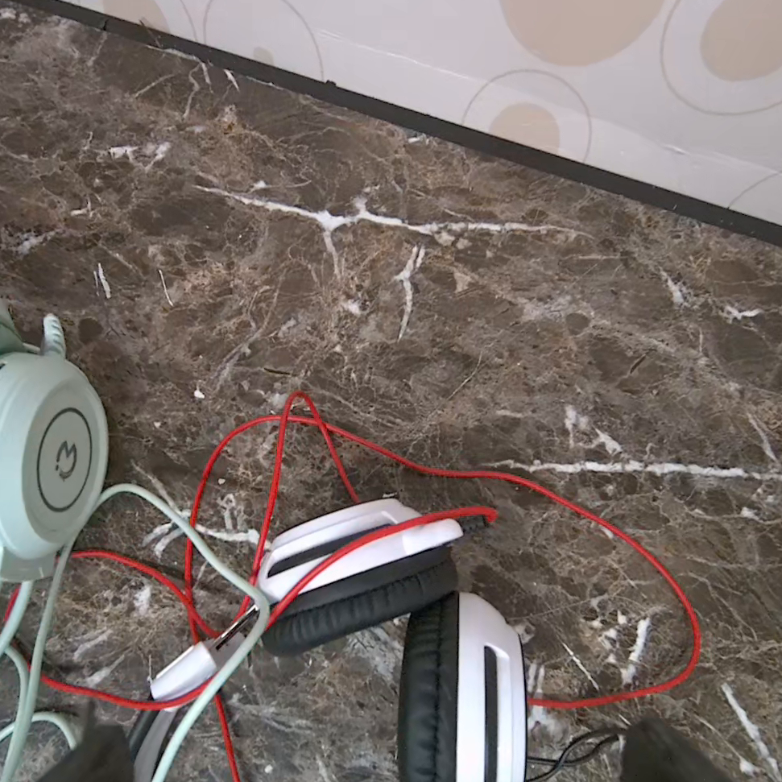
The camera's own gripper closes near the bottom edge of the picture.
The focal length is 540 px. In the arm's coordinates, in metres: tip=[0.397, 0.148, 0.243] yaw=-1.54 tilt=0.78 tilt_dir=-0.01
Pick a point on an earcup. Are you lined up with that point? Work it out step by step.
Earcup: pixel (427, 693)
Where the gripper would land, going straight down: (359, 662)
Offset right in the picture ≈ 0.027 m
Offset up in the picture ≈ -0.006 m
Picture right, in the arm's axes = (cos(yaw), sin(yaw)) = (cos(-1.54), sin(-1.54)) = (0.031, -1.000)
Picture up, in the arm's axes = (-sin(yaw), cos(yaw)) = (1.000, 0.031)
Move = offset right × picture right + offset up × picture up = 0.027 × (0.031, -1.000) + (-0.006) × (1.000, 0.031) = (-0.005, -0.027) m
Goal = tip + move = (0.397, 0.148) + (-0.005, -0.027) = (0.392, 0.121) m
Length of the move = √((-0.005)² + (-0.027)²) = 0.027 m
Lined up (within 0.02 m)? 0.027 ≥ 0.02, so no
